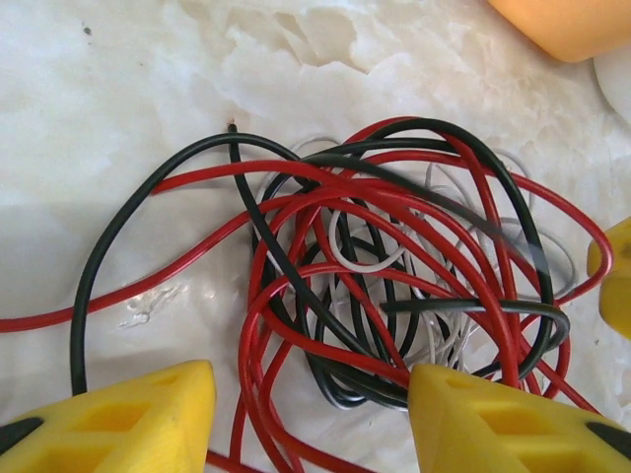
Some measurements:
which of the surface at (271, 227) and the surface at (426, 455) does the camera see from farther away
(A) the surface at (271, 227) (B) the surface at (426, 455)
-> (A) the surface at (271, 227)
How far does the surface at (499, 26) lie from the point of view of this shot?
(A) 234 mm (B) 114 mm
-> (A) 234 mm
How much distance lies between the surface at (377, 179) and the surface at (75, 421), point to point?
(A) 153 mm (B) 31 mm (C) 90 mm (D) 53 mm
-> (C) 90 mm
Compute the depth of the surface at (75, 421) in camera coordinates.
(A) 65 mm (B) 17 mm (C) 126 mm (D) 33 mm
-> (A) 65 mm
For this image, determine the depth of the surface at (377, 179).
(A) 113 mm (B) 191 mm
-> (A) 113 mm
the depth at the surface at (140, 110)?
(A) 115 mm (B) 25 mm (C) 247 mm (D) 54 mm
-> (A) 115 mm
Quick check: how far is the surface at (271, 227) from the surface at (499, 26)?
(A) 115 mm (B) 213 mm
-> (B) 213 mm
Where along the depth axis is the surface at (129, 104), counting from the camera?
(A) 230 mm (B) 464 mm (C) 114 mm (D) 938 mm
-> (C) 114 mm
